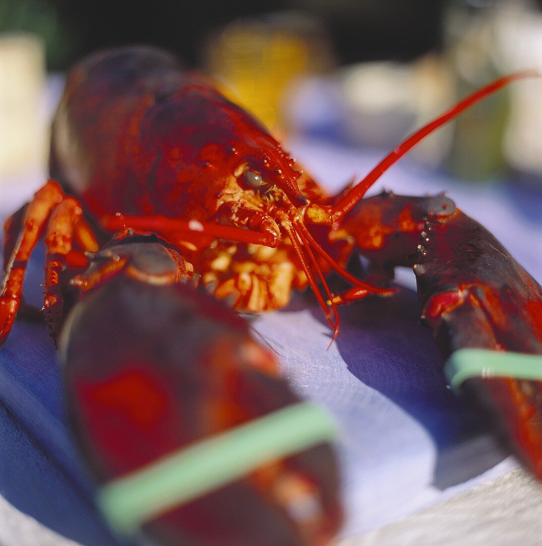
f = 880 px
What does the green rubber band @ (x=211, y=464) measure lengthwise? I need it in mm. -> It's 75 millimetres long.
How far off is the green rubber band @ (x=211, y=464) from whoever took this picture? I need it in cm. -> I'd say 26.7 centimetres.
